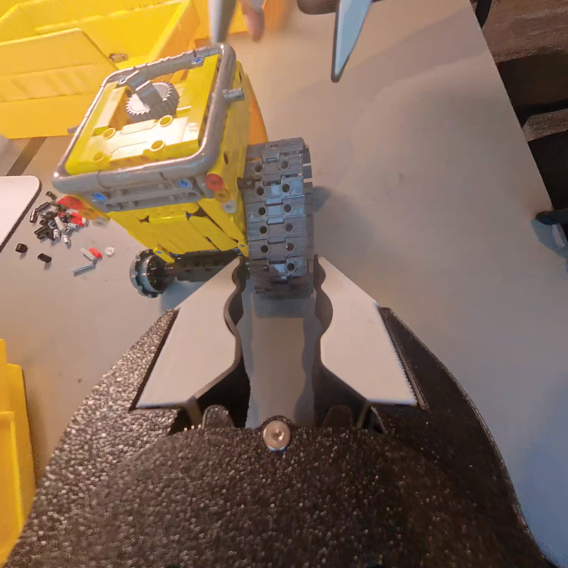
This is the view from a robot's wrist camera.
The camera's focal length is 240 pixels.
Measured from the camera, the farther of the spot at pixel (x=549, y=185) and the spot at pixel (x=86, y=11) is the spot at pixel (x=86, y=11).
In this image, the depth of the spot at pixel (x=558, y=368) is roughly fourteen centimetres.
Of the spot at pixel (x=194, y=59) and the spot at pixel (x=437, y=319), the one farther from the camera is the spot at pixel (x=437, y=319).
Checking the spot at pixel (x=123, y=423) against the spot at pixel (x=171, y=6), the farther from the camera turns out to be the spot at pixel (x=171, y=6).
